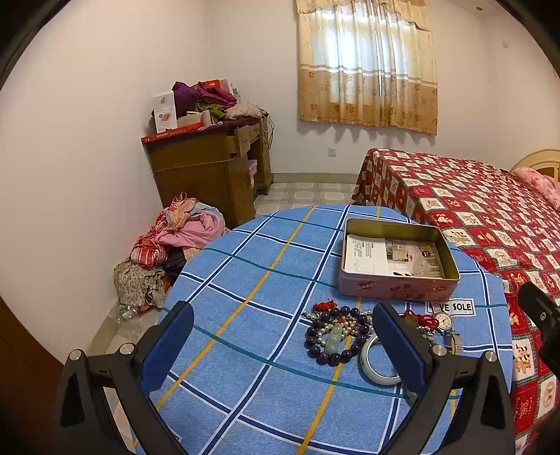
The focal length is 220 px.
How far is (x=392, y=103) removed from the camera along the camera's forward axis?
5.202 ft

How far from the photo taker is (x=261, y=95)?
182.7cm

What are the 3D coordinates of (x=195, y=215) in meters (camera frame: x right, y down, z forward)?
(-0.513, -0.152, 1.200)

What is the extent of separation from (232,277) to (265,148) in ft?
6.229

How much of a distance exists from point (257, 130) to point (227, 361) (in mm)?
1823

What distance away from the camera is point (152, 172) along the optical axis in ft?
3.938

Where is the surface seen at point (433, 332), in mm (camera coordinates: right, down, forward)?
(205, 124, 220)

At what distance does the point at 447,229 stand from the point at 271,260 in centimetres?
47.3

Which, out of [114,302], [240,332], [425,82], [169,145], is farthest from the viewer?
[425,82]

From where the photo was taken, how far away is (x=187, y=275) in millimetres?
357

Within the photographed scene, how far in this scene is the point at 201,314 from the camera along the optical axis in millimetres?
287

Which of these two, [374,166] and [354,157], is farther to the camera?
[354,157]

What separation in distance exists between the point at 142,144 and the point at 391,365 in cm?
153.6

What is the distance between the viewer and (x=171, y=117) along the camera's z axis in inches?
40.87

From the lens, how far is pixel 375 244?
399mm

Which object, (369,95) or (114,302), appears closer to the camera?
(114,302)

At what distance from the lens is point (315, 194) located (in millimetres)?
2079
